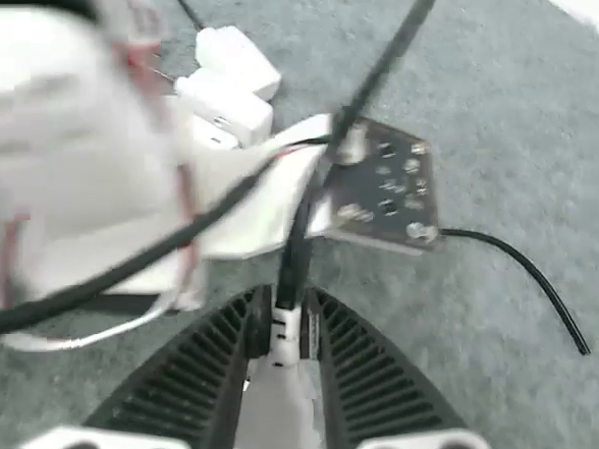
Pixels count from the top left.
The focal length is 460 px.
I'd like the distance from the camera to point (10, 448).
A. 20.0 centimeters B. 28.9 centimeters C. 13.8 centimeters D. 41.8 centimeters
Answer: A
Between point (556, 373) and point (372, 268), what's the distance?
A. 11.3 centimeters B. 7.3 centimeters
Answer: A
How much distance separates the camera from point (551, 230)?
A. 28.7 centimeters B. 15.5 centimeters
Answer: A
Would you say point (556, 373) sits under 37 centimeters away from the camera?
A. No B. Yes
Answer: B
